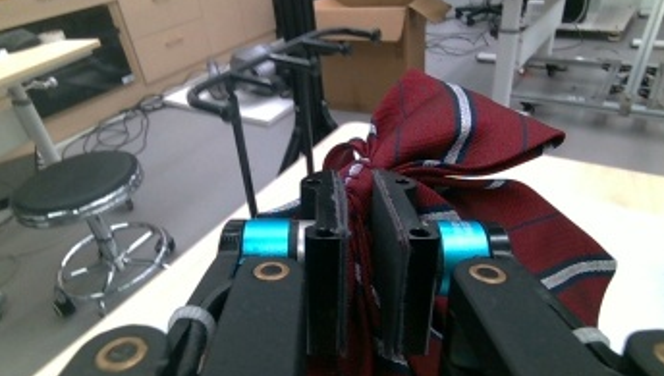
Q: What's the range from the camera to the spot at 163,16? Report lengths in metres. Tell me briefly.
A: Looks like 2.64 m.
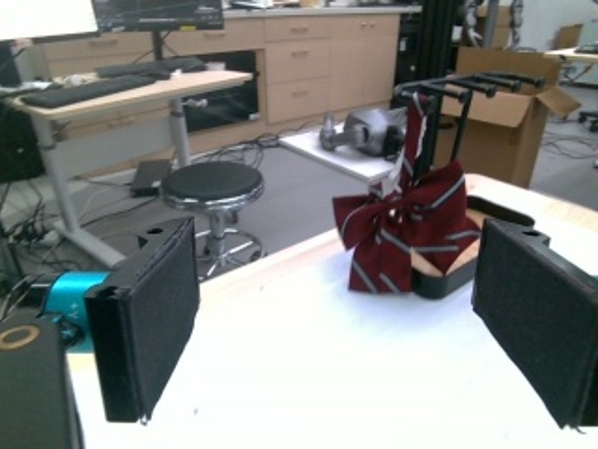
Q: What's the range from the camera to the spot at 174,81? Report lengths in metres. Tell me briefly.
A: Looks like 1.50 m.
